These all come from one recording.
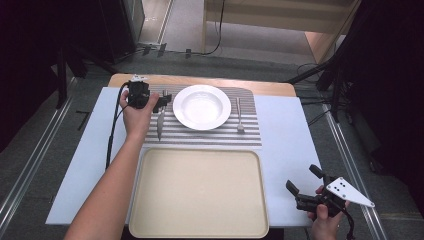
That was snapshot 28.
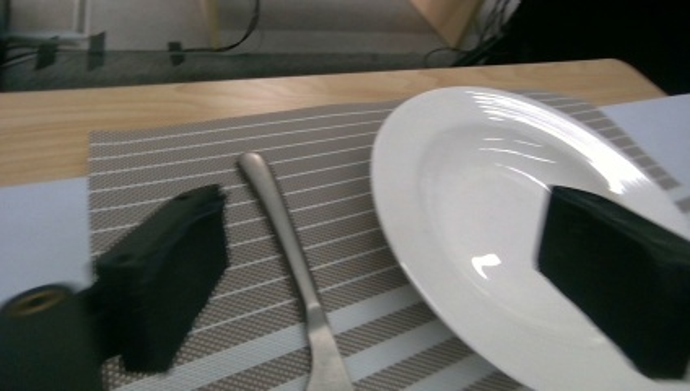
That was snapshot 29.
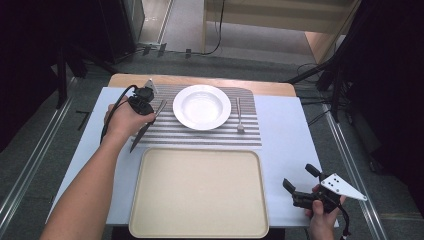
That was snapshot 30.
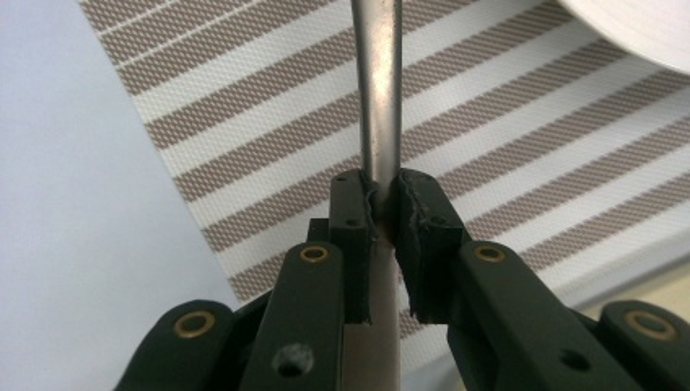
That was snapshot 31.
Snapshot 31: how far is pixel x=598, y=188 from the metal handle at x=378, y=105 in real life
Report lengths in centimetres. Roughly 11.7 centimeters.
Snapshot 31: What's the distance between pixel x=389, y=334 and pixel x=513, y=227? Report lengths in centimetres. Roughly 8.0 centimeters.
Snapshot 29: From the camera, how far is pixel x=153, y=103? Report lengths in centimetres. Roughly 25.6 centimeters.
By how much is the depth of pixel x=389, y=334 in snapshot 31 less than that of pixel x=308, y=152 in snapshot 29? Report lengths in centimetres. 14.0 centimeters.
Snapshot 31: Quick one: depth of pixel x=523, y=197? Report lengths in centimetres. Roughly 14.8 centimeters.
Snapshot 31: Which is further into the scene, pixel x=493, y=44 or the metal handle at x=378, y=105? Pixel x=493, y=44.
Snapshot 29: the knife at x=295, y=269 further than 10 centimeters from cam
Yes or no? Yes.
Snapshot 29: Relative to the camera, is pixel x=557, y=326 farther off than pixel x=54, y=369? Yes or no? Yes.
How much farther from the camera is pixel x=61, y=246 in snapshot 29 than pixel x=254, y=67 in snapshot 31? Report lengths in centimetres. 3.3 centimeters.
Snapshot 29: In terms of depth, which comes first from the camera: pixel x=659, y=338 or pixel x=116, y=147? Pixel x=659, y=338.
